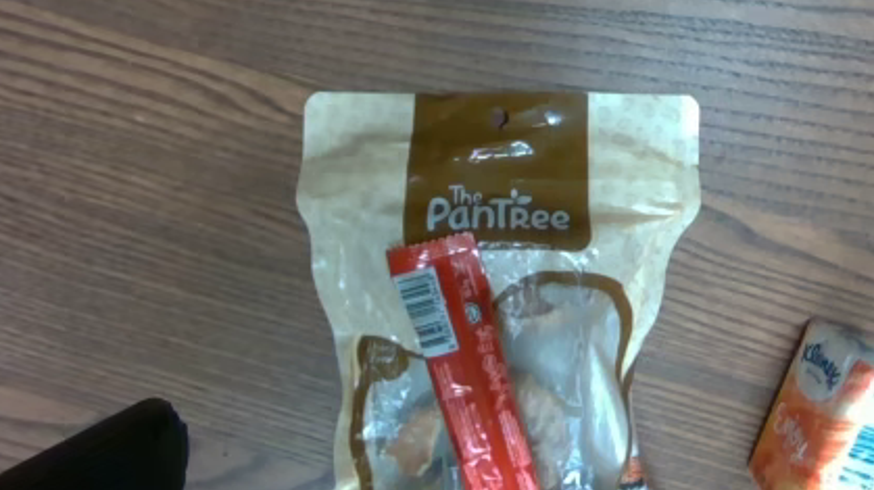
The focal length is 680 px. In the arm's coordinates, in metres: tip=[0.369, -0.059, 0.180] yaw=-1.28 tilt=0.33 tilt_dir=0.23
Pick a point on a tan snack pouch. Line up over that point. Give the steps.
Tan snack pouch: at (497, 240)
Spot straight below the gripper: (523, 233)
Offset right in the image ~ -0.009 m
Offset up in the image ~ -0.002 m
Image right, in the arm's axes = (cos(yaw), sin(yaw)) = (cos(-1.28), sin(-1.28)) = (0.287, -0.958)
Image up, in the arm's axes = (-sin(yaw), cos(yaw)) = (0.958, 0.287)
Move = offset right * image right + offset up * image up = -0.009 * (0.287, -0.958) + (-0.002) * (0.958, 0.287) = (-0.004, 0.008) m
Goal = tip + move = (0.369, -0.059) + (-0.004, 0.008) = (0.365, -0.051) m
Distance to move = sqrt((-0.004)**2 + 0.008**2) = 0.009 m
Lined up before moving (within 0.02 m)? 0.009 < 0.02, so yes
